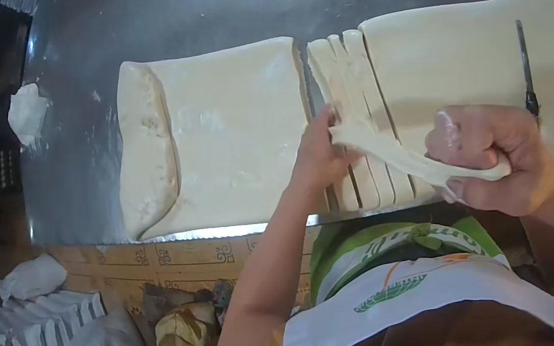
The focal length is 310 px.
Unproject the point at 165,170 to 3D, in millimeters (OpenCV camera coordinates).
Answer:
(-247, -1, 660)

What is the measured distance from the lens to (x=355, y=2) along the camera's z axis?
0.592 metres

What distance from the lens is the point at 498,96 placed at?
1.578 feet

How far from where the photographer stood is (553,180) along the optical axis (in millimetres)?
177

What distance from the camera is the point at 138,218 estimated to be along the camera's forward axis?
0.683 meters

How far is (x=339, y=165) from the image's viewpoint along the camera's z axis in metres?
0.543

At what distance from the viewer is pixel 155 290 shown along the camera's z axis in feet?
5.698

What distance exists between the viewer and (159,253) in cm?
173.4

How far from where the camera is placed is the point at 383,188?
558 millimetres

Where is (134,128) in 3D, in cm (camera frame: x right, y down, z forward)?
(-33.7, -9.2, 67.4)

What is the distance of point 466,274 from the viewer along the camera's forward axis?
0.204 metres
